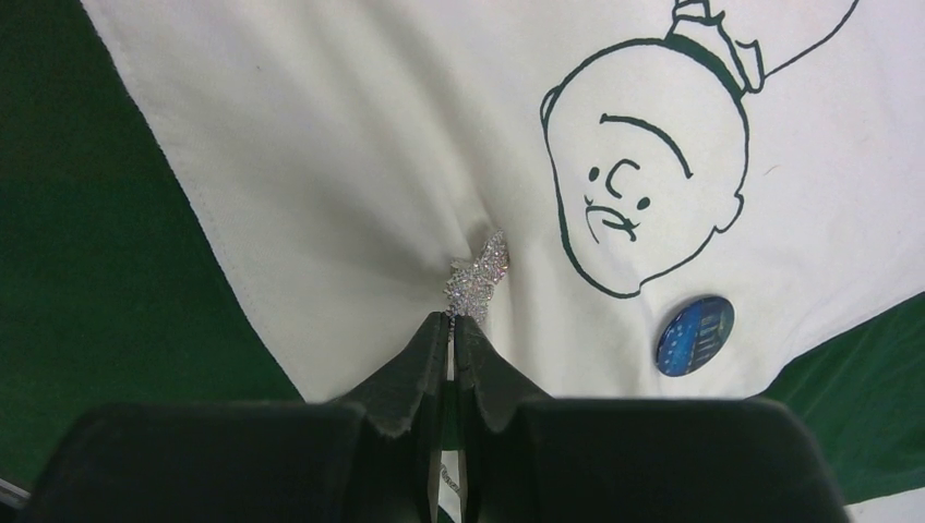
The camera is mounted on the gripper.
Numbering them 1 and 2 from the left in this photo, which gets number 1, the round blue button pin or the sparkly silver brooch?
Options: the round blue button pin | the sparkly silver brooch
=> the sparkly silver brooch
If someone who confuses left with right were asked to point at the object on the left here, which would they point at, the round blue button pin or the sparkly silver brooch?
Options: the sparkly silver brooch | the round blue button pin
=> the round blue button pin
